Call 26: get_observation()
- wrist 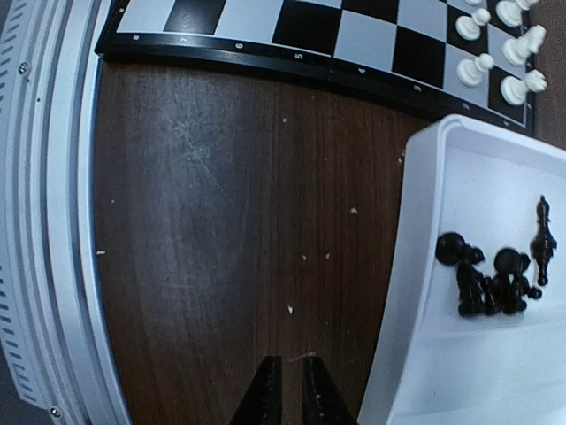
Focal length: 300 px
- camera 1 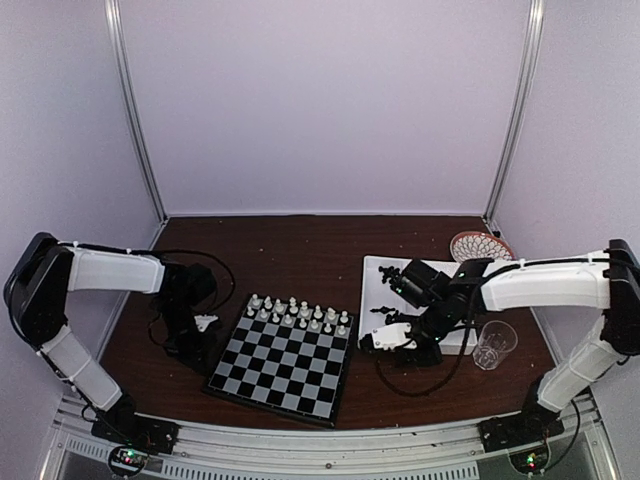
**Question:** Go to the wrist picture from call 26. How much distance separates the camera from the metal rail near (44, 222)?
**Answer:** The camera's distance to the metal rail near (44, 222) comes out to 0.158 m.

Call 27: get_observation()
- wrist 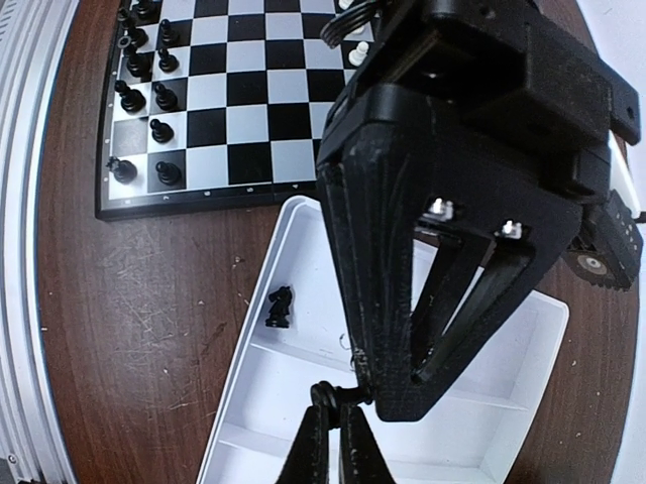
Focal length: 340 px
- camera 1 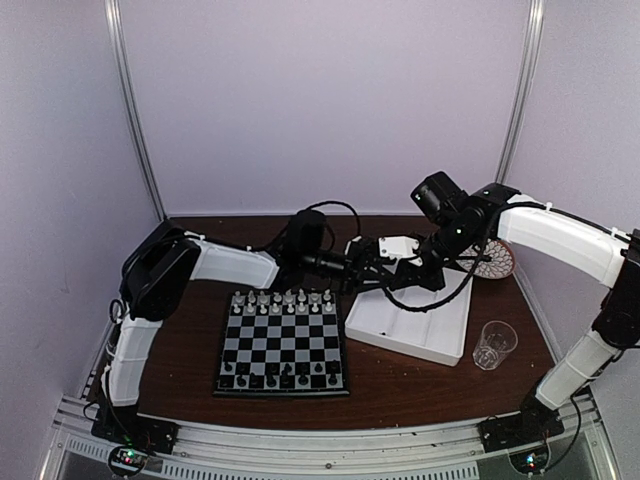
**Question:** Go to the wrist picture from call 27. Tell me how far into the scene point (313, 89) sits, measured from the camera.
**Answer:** From where the picture was taken, point (313, 89) is about 0.256 m away.

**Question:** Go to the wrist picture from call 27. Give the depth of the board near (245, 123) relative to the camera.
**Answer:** From the look of it, the board near (245, 123) is 0.245 m from the camera.

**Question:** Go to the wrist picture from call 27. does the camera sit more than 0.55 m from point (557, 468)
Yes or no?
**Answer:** No

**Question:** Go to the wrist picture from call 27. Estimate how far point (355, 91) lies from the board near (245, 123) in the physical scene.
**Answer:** The 3D distance between the board near (245, 123) and point (355, 91) comes to 0.181 m.

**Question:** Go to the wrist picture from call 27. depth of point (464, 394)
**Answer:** Point (464, 394) is at a depth of 0.265 m.

